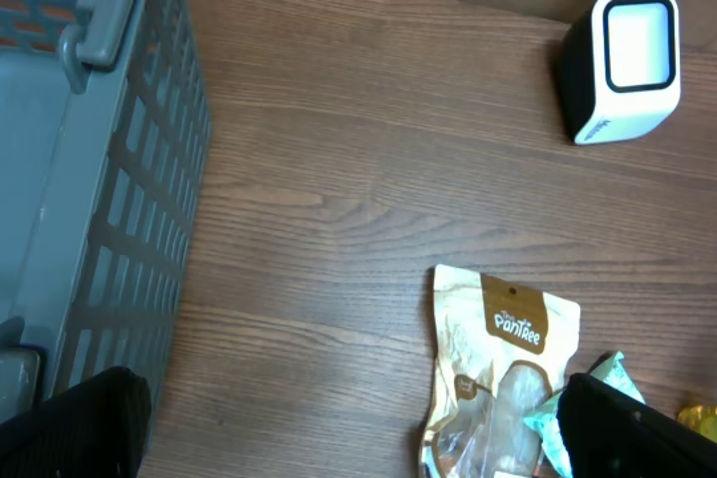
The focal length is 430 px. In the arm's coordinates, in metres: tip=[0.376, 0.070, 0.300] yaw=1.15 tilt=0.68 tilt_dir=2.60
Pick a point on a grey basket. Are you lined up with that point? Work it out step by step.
Grey basket: at (63, 238)
Where the gripper would land if it went straight down: (313, 350)
Error right in the picture ≈ -0.094 m
Error up in the picture ≈ 0.044 m
Picture right, in the arm's axes = (cos(yaw), sin(yaw)) = (cos(1.15), sin(1.15)) = (0.408, 0.913)
Picture up, in the arm's axes = (-sin(yaw), cos(yaw)) = (-0.913, 0.408)
Move = error right × picture right + error up × picture up = -0.094 × (0.408, 0.913) + 0.044 × (-0.913, 0.408) = (-0.079, -0.068) m
Goal = tip + move = (0.376, 0.070) + (-0.079, -0.068) = (0.297, 0.002) m
Length of the move = √((-0.079)² + (-0.068)²) = 0.104 m
Lined up (within 0.02 m)? 0.104 ≥ 0.02, so no
